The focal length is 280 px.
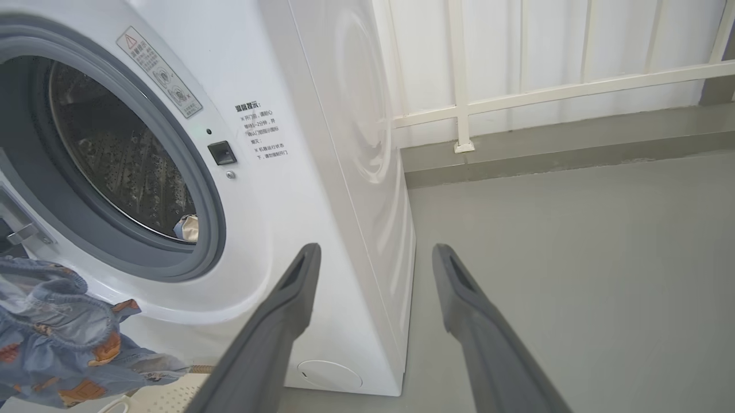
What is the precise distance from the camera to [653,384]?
1.256ft

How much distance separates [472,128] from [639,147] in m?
0.523

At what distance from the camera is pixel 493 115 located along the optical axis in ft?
3.448

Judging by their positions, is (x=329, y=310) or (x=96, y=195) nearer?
(x=329, y=310)

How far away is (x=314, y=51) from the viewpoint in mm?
246

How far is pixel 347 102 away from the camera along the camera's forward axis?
0.318 meters

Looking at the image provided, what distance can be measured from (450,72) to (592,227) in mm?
617

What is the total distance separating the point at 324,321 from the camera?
35.6 centimetres

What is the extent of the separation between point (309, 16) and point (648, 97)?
1264 millimetres

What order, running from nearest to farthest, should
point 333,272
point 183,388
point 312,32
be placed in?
point 312,32 < point 333,272 < point 183,388

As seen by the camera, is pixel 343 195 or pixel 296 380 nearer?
pixel 343 195

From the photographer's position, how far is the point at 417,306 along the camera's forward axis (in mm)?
605

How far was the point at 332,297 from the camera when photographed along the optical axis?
32.6 centimetres

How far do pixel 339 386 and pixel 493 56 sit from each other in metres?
1.000

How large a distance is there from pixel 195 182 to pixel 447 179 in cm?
85.5

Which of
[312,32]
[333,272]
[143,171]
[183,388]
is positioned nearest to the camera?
[312,32]

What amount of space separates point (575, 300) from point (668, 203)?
0.438 metres

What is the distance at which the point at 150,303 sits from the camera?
447mm

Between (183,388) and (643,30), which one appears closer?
(183,388)

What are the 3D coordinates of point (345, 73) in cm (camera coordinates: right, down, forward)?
(-2.4, -15.5, 32.2)

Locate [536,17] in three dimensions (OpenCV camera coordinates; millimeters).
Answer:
(509, -571, 815)

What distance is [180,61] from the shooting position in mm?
208

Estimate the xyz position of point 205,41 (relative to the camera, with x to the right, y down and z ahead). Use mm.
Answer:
(-114, -118, 194)
